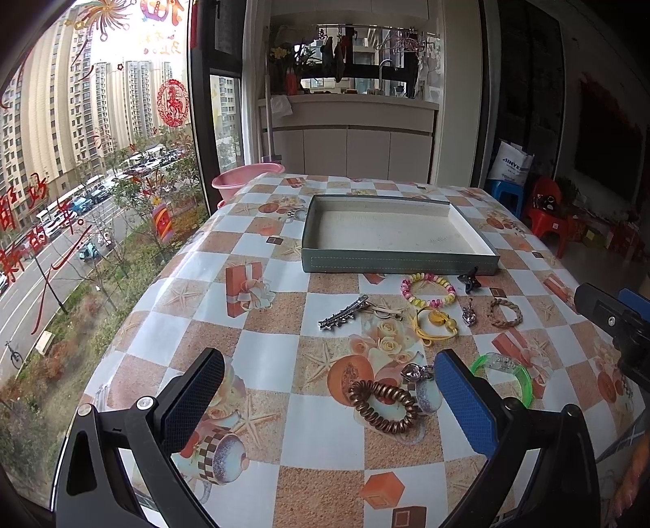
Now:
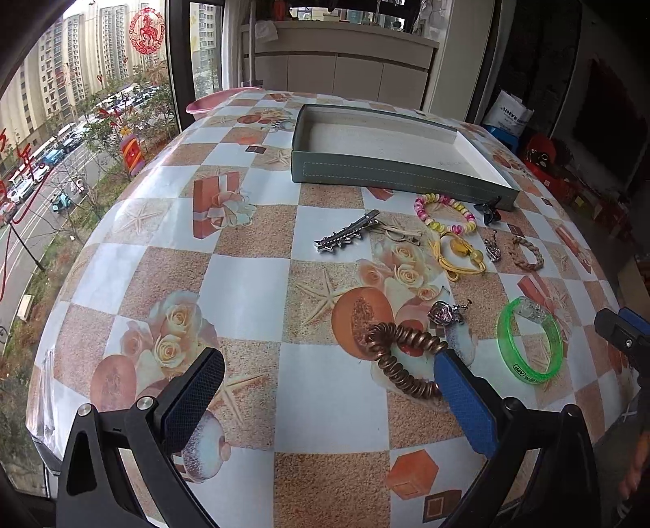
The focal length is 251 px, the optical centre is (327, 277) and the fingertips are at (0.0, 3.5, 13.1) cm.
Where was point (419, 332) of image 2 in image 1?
[390, 386]
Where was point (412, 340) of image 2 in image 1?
[384, 392]
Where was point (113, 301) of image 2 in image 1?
[165, 357]
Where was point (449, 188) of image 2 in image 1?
[433, 266]
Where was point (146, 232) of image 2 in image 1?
[189, 308]
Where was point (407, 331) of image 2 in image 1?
[380, 386]
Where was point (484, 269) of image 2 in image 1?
[457, 333]
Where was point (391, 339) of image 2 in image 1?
[369, 392]
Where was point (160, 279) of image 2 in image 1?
[202, 345]
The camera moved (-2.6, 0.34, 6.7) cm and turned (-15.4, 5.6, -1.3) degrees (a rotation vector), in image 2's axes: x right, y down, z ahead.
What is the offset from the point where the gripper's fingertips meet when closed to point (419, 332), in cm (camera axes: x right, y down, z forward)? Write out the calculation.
Match in image 1: (390, 386)
Lens distortion: small
Without the rotation = (390, 386) rotated by (15.4, -5.6, 1.3) degrees = (359, 312)
Disparity in x = 359 - 419 = -60 px
Pixels from centre = 359 - 327 = 32 px
Depth = (focal length * move right - pixels from centre * move ahead) / disparity = (251 * (-2.6) - 32 * 6.7) / (-60) = (-652.6 - 214.4) / (-60) = -867 / (-60) = 14.4 cm
Right of the camera ≈ 5.6 cm
Down from the camera ≈ 3.3 cm
Offset = (right, down, depth) - fingertips = (5.6, 3.3, 14.4) - (0.0, 3.5, 13.1) = (5.6, -0.2, 1.3) cm
Is that point where the fingertips would close? no
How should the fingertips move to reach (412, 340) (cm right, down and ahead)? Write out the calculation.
Match in image 1: (384, 392)
Lens distortion: small
Without the rotation = (384, 392) rotated by (15.4, -5.6, 1.3) degrees = (353, 317)
Disparity in x = 353 - 412 = -59 px
Pixels from centre = 353 - 327 = 26 px
Depth = (focal length * move right - pixels from centre * move ahead) / disparity = (251 * (-2.6) - 26 * 6.7) / (-59) = (-652.6 - 174.2) / (-59) = -826.8 / (-59) = 14.0 cm
Right of the camera ≈ 5.0 cm
Down from the camera ≈ 3.7 cm
Offset = (right, down, depth) - fingertips = (5.0, 3.7, 14.0) - (0.0, 3.5, 13.1) = (5.0, 0.2, 0.9) cm
Is that point where the fingertips would close? no
